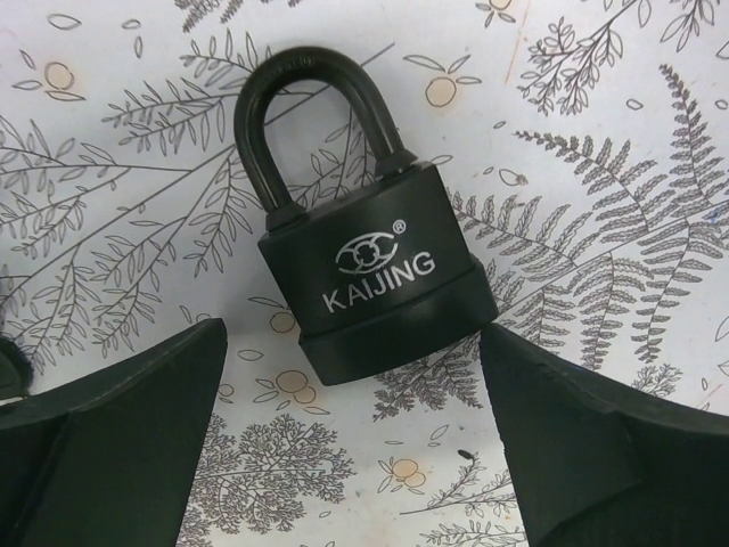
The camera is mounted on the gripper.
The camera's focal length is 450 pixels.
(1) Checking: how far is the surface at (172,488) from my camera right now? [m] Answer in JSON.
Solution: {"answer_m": 0.109}
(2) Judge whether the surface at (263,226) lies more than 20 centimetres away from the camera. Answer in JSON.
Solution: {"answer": false}
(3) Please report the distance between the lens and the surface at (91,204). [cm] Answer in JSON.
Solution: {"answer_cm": 13.7}
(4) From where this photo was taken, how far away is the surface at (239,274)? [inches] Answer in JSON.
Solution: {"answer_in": 5.8}
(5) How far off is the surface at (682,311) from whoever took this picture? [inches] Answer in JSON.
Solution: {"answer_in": 6.1}
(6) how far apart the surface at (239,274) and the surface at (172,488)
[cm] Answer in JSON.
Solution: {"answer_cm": 6.5}
